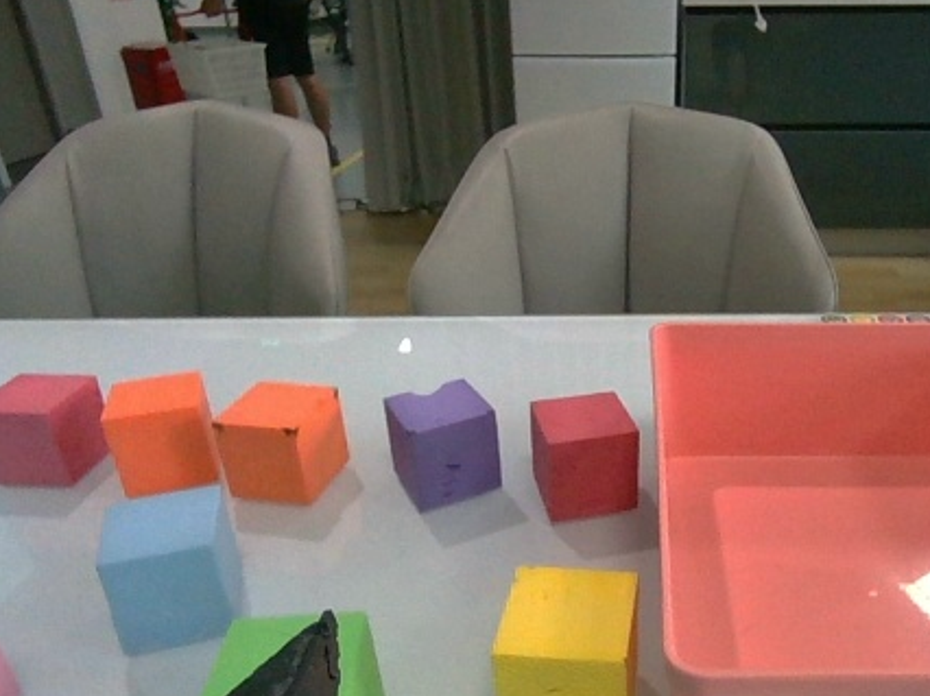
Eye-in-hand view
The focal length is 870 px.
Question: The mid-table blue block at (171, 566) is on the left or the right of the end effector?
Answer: left

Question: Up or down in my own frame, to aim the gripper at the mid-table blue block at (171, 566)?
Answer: down

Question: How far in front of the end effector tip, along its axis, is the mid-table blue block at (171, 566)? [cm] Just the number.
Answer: 27.7

